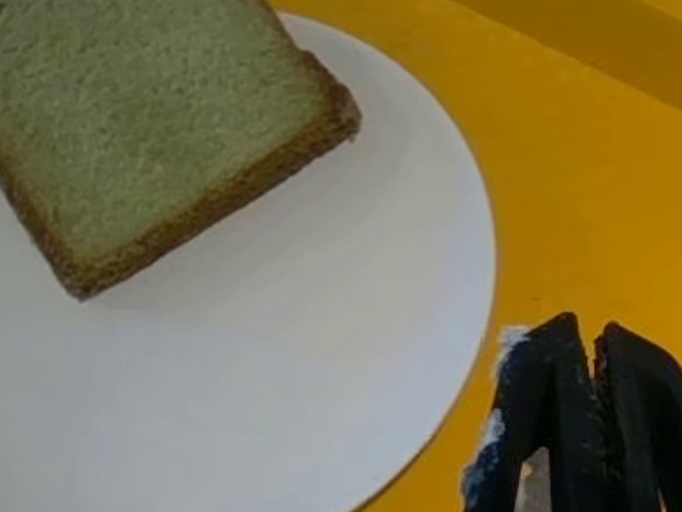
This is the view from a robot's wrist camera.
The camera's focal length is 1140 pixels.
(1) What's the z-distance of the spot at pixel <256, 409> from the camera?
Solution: 13.7 inches
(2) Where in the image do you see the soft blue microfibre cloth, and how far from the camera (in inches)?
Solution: soft blue microfibre cloth not visible
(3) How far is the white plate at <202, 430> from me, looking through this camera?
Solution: 13.6 inches
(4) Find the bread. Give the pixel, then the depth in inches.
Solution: <123, 69>, 15.0 inches
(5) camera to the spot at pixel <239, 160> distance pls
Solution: 14.4 inches
